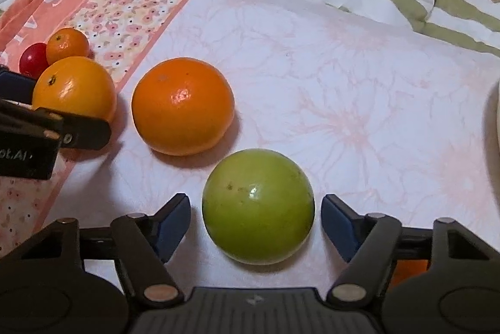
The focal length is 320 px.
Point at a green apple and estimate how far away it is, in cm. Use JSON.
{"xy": [257, 200], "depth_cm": 12.3}
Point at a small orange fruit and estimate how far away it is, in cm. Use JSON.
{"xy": [183, 103], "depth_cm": 16.1}
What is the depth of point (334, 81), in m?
0.214
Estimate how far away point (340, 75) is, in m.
0.217
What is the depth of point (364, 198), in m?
0.171
